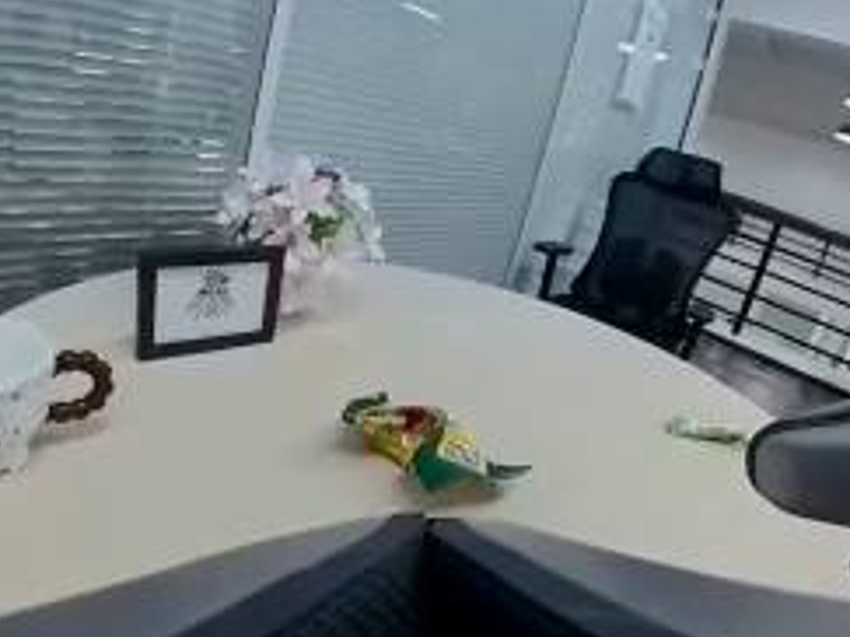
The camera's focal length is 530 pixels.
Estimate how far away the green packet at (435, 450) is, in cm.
43.1
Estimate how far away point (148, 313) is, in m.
0.46
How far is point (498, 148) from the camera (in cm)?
147.2
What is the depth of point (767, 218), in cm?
308.4
